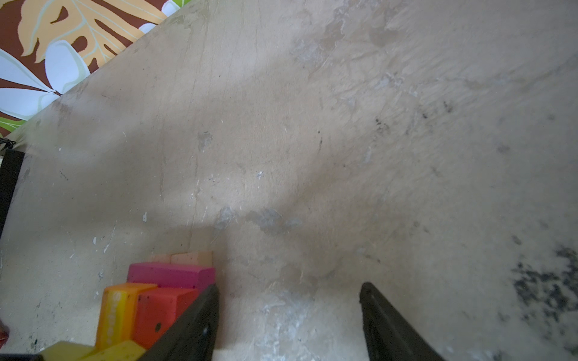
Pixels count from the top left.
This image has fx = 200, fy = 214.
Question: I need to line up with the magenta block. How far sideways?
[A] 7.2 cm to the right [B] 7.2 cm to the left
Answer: B

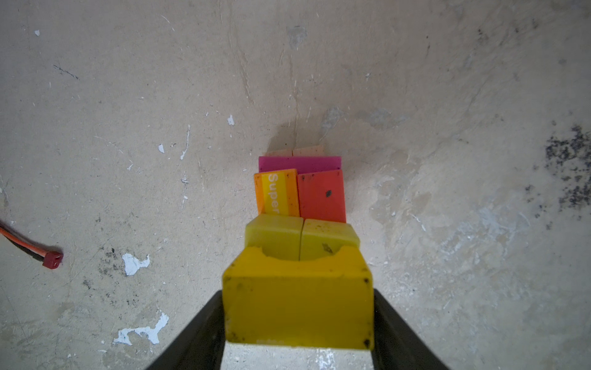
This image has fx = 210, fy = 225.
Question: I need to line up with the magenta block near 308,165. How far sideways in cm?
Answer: 1.2 cm to the right

